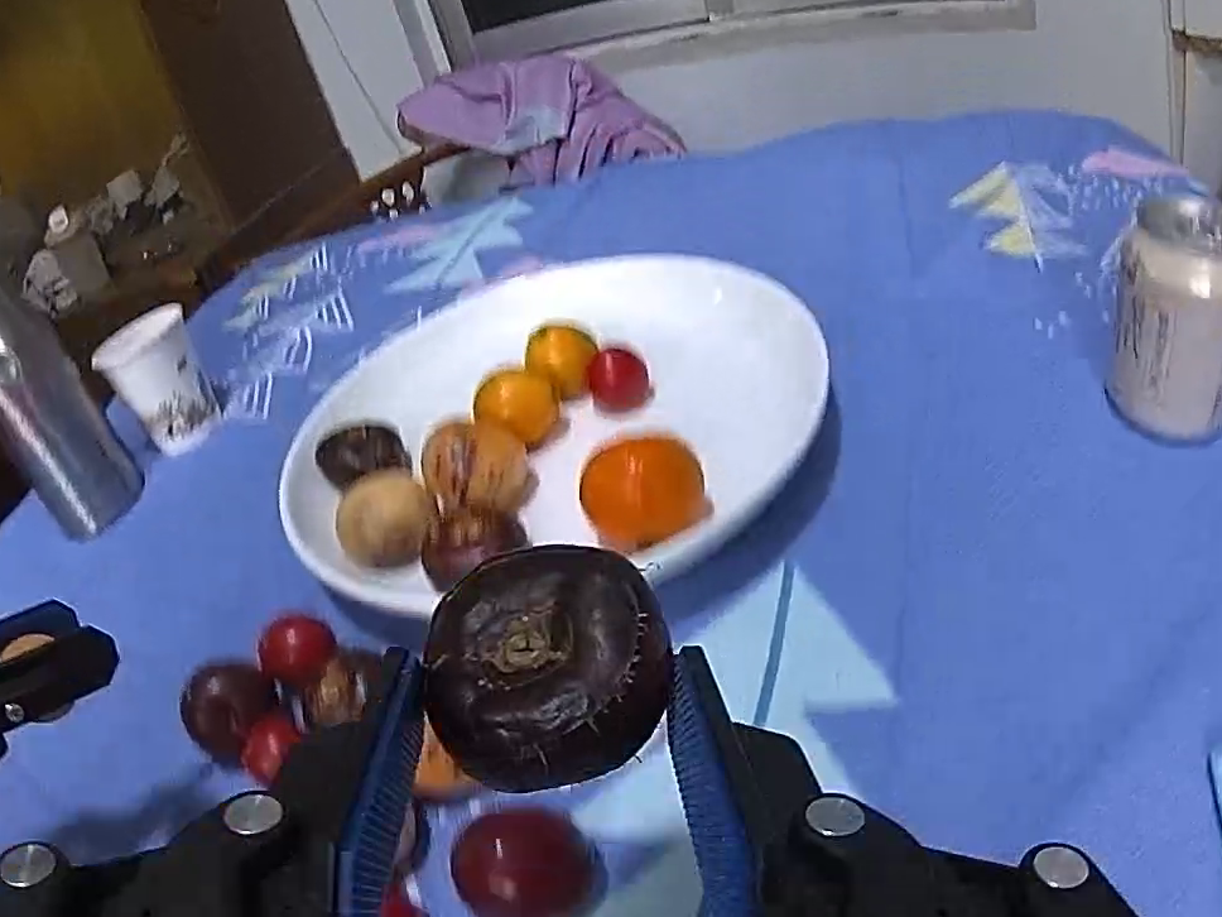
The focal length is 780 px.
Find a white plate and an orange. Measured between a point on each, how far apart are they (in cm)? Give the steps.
White plate: pixel (735, 355), depth ~ 36.7 cm
Orange: pixel (638, 485), depth ~ 26.9 cm
Gap across the image ~ 8.5 cm
Depth gap = 36.7 - 26.9 = 9.8 cm
Distance = sqrt(gap across the image**2 + depth gap**2) = sqrt(8.5**2 + 9.8**2) = 13.0 cm
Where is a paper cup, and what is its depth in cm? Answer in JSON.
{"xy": [147, 360], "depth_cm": 45.3}
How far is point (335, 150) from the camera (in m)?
1.483
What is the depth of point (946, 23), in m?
1.078
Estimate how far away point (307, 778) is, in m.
0.085
